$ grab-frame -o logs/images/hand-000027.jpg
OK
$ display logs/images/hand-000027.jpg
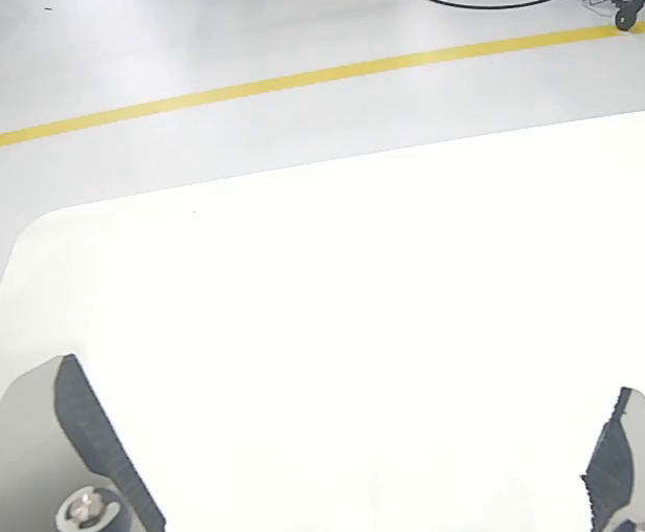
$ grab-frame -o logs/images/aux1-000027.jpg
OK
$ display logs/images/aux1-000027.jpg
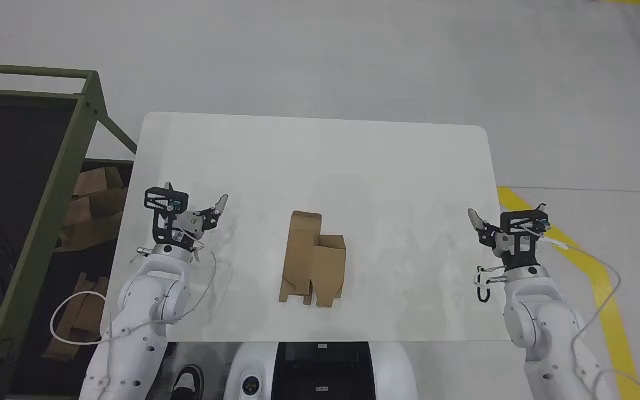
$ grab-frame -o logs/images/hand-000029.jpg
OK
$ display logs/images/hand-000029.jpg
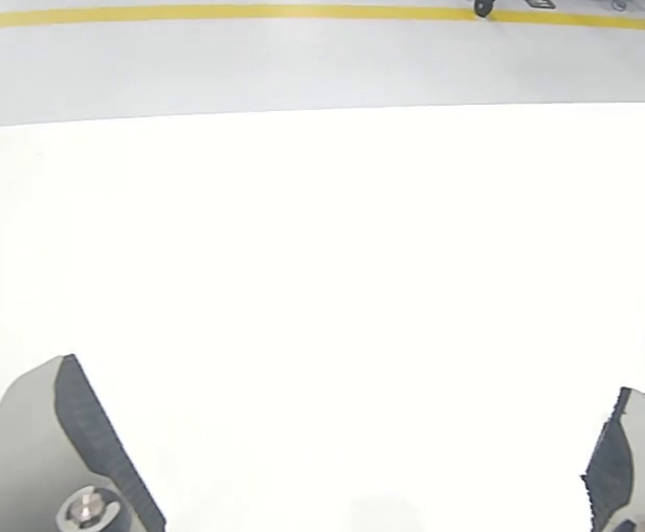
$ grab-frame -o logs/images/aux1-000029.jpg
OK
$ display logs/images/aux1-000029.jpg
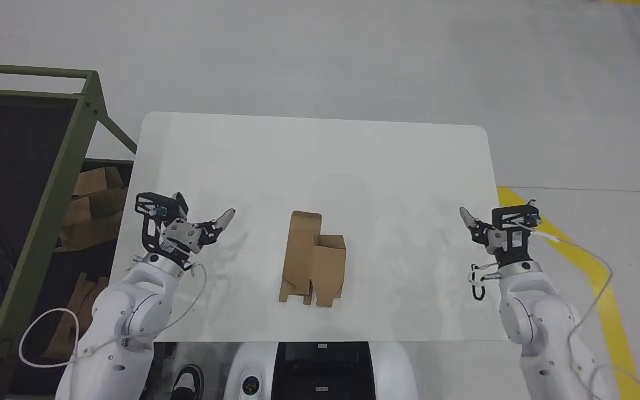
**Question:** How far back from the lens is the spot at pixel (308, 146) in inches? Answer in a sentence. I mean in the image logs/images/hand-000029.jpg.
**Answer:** I'd say 15.3 in.

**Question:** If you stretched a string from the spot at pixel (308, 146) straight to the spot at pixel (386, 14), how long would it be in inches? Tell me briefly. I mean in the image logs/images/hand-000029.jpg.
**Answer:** About 73.1 in, straight-line.

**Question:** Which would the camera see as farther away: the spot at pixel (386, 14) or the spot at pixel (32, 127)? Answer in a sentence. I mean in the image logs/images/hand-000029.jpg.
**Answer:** It would be the spot at pixel (386, 14).

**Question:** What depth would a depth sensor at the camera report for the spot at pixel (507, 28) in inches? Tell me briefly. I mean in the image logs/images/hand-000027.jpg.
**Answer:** 80.5 in or so.

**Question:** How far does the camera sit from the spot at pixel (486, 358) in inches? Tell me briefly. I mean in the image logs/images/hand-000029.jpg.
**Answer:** Roughly 11.2 in.

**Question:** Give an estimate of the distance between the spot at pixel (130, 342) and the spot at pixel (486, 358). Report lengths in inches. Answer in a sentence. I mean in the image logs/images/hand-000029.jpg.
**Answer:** That's roughly 7.8 in.

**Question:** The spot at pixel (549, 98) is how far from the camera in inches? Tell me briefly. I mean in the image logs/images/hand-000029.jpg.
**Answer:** Looks like 68.8 in.

